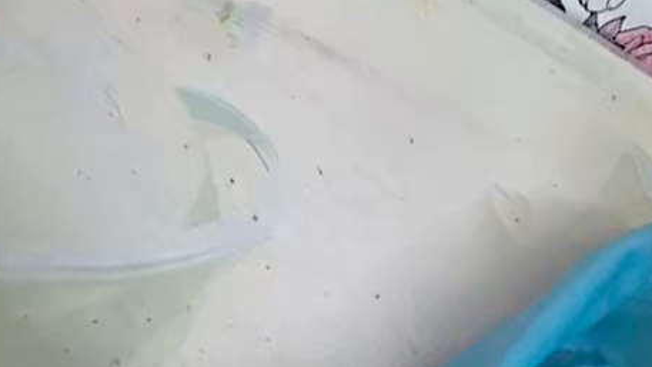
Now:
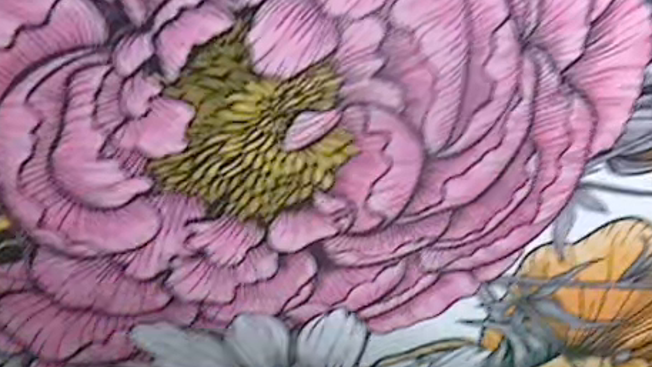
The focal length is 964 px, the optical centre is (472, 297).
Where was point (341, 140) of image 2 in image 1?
out of view
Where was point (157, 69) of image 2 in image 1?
out of view
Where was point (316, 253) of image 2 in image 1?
out of view
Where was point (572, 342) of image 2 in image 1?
out of view
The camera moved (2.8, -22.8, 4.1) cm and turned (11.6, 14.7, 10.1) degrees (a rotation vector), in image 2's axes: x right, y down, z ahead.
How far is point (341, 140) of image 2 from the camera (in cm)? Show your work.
Match in image 1: out of view, so can't triangulate
Depth by eye ≈ 44.5 cm
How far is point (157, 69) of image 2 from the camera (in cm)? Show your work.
Match in image 1: out of view, so can't triangulate
Depth by eye ≈ 38.6 cm
